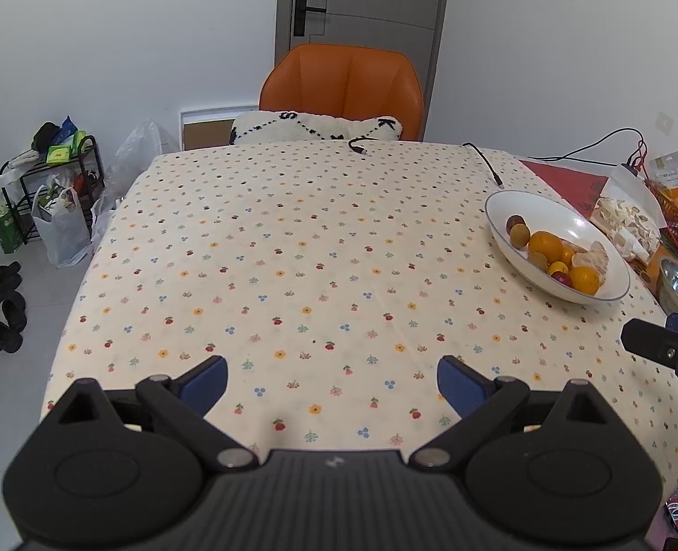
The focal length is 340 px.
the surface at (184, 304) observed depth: 26.2 cm
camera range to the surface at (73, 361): 20.1 cm
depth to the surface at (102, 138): 138.1 cm
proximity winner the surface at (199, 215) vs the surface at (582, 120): the surface at (199, 215)
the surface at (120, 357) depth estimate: 21.5 cm
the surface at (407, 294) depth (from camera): 29.6 cm
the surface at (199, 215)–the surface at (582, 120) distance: 117.7 cm
